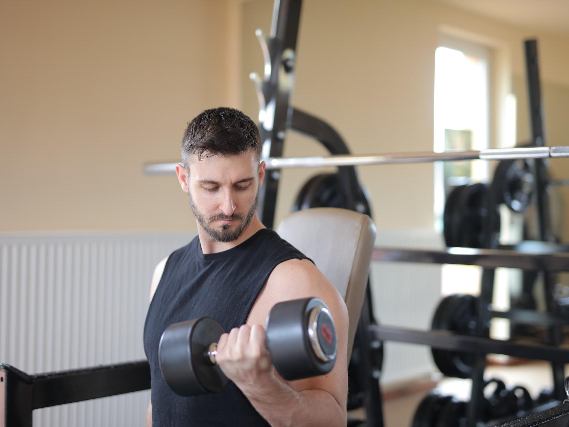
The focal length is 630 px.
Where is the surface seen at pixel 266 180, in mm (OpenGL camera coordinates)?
(-57, 104, -1975)

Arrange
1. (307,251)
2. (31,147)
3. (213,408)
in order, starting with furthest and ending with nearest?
(31,147) > (307,251) > (213,408)

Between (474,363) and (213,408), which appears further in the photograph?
(474,363)

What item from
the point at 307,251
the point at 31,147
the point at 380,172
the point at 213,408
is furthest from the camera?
the point at 380,172

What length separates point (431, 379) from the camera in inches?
164

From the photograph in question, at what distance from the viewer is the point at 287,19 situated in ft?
6.68

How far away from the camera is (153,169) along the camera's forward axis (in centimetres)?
211

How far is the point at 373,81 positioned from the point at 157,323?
2.87 metres

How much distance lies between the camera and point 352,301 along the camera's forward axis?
4.52 feet

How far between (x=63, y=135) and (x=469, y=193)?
1.94 meters

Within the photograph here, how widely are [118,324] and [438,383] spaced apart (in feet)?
7.85

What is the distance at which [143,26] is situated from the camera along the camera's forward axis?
2840mm

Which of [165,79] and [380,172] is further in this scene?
[380,172]

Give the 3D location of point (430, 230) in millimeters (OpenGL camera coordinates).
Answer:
(962, -114, -4099)

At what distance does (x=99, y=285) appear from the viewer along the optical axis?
2556 millimetres

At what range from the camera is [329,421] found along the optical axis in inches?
40.5

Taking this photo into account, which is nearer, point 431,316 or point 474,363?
point 474,363

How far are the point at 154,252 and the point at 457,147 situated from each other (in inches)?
100

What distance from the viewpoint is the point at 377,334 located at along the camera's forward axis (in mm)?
2305

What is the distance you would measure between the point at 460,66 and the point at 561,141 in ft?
5.21

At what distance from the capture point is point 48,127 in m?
2.53

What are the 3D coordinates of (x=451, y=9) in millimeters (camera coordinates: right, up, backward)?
(1144, 1395, -4261)

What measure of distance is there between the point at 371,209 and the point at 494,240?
1.00 m
